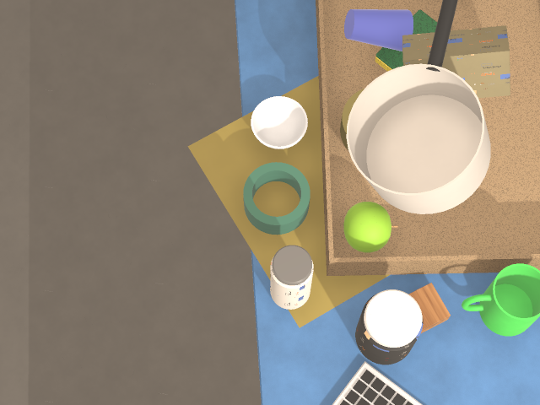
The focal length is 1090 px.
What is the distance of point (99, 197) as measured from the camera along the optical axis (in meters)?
2.416

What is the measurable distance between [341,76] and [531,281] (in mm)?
459

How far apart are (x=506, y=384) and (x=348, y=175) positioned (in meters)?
0.404

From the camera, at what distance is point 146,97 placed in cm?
249.7

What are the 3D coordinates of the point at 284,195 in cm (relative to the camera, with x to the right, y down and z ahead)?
(2.3, -1.1, 173.1)

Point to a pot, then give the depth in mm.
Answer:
(421, 132), 1679 mm

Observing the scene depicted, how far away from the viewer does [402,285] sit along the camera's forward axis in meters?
1.683

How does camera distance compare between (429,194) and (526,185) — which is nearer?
(429,194)

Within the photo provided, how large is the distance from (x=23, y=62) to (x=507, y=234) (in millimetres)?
1306

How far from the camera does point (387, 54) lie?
1.783 meters

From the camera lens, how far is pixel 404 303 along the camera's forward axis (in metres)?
1.542

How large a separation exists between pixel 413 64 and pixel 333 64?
9.34 inches

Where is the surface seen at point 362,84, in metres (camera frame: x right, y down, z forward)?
(0.152, -0.194, 1.792)

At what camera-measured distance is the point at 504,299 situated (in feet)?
5.485

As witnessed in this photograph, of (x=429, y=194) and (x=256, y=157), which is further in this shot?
(x=256, y=157)

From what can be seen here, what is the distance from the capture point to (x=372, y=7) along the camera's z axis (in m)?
1.840

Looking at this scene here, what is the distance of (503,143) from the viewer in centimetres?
175.8

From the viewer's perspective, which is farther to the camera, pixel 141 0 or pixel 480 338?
pixel 141 0

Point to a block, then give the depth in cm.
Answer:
(430, 306), 164.2 cm
